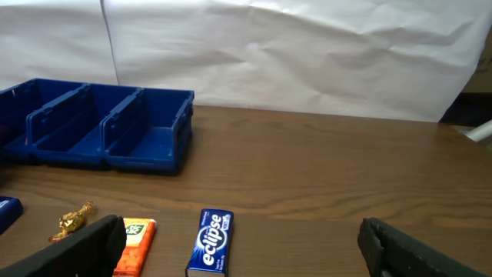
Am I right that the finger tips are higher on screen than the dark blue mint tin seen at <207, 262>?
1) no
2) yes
2)
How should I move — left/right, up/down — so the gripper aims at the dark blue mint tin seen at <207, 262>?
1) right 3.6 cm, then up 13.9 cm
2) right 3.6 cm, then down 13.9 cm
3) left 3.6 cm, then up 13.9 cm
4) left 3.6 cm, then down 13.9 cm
4)
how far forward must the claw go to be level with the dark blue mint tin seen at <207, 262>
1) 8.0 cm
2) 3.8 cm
1)
